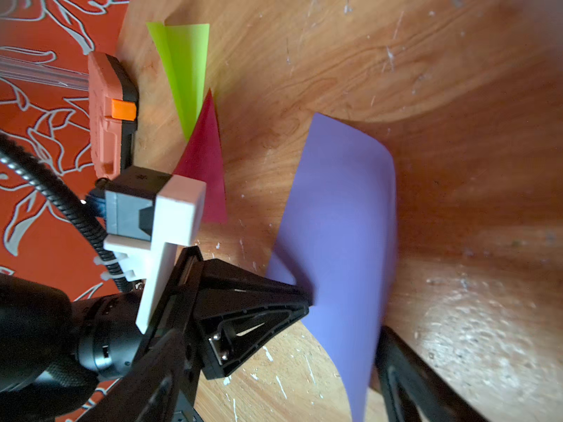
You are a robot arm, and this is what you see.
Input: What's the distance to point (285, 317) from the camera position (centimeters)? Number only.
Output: 17.6
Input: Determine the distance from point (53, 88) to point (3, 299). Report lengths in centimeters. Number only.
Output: 84.6
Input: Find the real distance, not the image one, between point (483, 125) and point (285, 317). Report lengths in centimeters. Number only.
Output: 15.6
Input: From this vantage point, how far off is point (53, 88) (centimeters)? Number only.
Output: 67.9
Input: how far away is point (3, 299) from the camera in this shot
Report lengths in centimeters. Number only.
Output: 12.8
